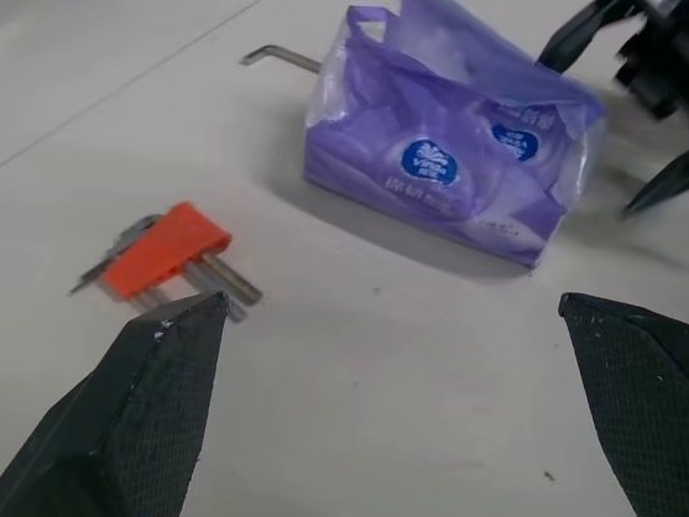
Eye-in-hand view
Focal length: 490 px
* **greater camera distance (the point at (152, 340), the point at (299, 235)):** point at (299, 235)
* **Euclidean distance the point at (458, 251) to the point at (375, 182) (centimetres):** 5.3
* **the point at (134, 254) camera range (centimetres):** 21.3
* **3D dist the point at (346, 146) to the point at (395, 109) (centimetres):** 3.0
